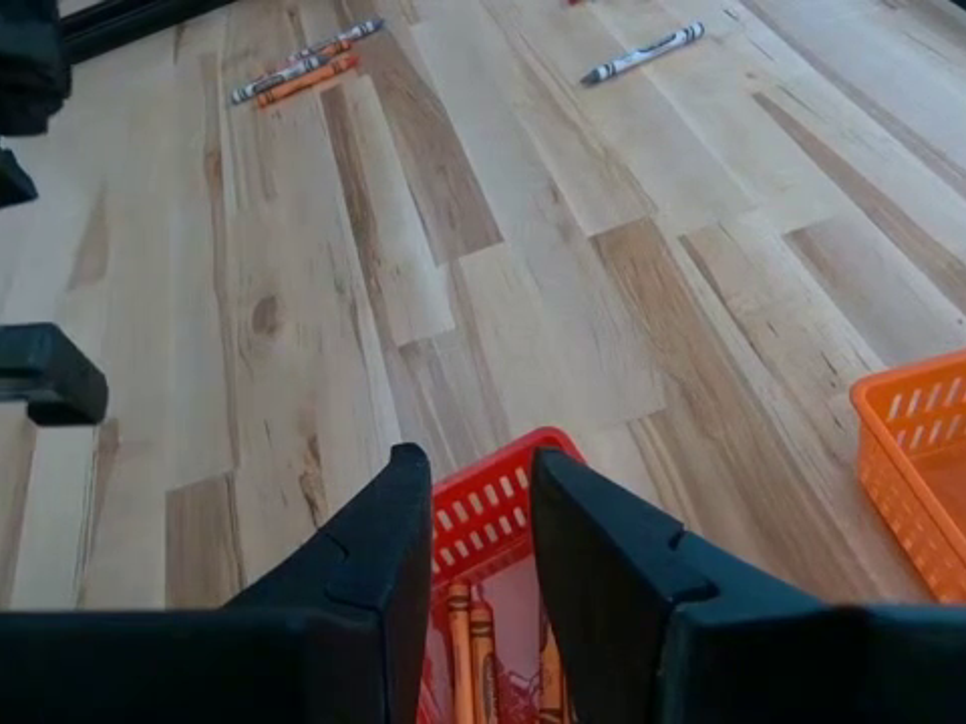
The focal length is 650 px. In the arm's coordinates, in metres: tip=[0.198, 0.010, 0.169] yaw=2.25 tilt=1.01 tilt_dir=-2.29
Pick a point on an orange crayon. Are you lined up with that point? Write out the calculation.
Orange crayon: at (457, 602)
Spot straight below the gripper: (578, 674)
Gap right in the picture ≈ -0.046 m
Gap up in the picture ≈ 0.028 m
Picture right, in the arm's axes = (cos(yaw), sin(yaw)) = (cos(2.25), sin(2.25)) = (-0.628, 0.778)
Picture up, in the arm's axes = (-sin(yaw), cos(yaw)) = (-0.778, -0.628)
Move = gap right * picture right + gap up * picture up = -0.046 * (-0.628, 0.778) + 0.028 * (-0.778, -0.628) = (0.007, -0.053) m
Target = tip + move = (0.198, 0.010) + (0.007, -0.053) = (0.205, -0.043) m
Distance to move = sqrt(0.007^2 + (-0.053)^2) = 0.053 m
Lined up (within 0.02 m)? 0.053 >= 0.02, so no
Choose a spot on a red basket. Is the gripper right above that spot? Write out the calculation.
Red basket: at (484, 550)
Spot straight below the gripper: (578, 674)
Gap right in the picture ≈ -0.032 m
Gap up in the picture ≈ 0.048 m
Picture right, in the arm's axes = (cos(yaw), sin(yaw)) = (cos(2.25), sin(2.25)) = (-0.628, 0.778)
Picture up, in the arm's axes = (-sin(yaw), cos(yaw)) = (-0.778, -0.628)
Move = gap right * picture right + gap up * picture up = -0.032 * (-0.628, 0.778) + 0.048 * (-0.778, -0.628) = (-0.017, -0.055) m
Target = tip + move = (0.198, 0.010) + (-0.017, -0.055) = (0.181, -0.045) m
Distance to move = sqrt((-0.017)^2 + (-0.055)^2) = 0.058 m
Lined up (within 0.02 m)? 0.058 >= 0.02, so no
